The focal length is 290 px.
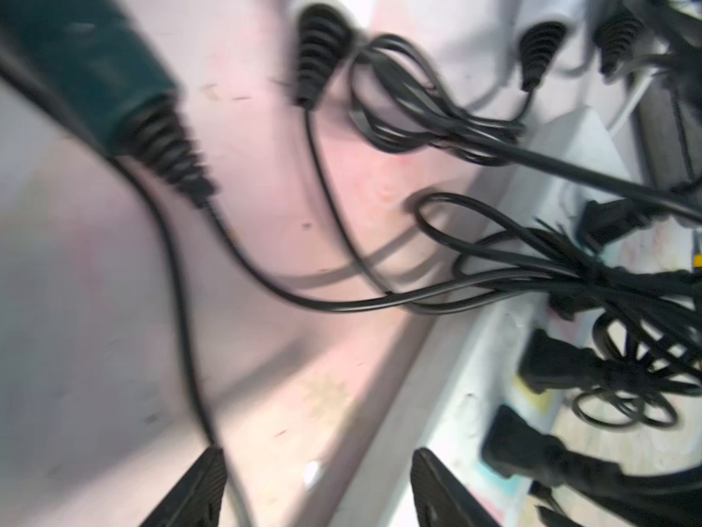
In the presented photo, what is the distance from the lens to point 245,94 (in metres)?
0.116

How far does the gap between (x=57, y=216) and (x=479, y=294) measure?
0.172 m

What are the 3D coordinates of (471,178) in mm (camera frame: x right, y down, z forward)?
(67, -45, 180)

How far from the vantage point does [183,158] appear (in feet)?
0.292

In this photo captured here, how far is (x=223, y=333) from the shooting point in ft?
0.360

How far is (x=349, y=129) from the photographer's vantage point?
0.459 feet

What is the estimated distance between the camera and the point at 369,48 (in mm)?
139

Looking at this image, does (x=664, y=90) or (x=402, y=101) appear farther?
(x=664, y=90)

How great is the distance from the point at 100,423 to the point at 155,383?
0.020 metres

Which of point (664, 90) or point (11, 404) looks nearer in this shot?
point (11, 404)

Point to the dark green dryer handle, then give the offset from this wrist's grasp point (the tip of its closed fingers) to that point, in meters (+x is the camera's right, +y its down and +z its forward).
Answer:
(99, 68), offset (-0.054, -0.103, -0.019)

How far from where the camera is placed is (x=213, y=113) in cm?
11.0

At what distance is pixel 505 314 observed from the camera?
0.150 m

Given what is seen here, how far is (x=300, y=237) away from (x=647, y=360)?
0.521 ft

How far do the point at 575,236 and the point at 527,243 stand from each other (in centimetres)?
4.2

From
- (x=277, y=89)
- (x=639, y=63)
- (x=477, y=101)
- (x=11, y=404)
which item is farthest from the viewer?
(x=639, y=63)

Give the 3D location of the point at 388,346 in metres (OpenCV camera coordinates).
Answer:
(0.018, 0.039, 0.148)

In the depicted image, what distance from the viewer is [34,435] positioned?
8.0cm
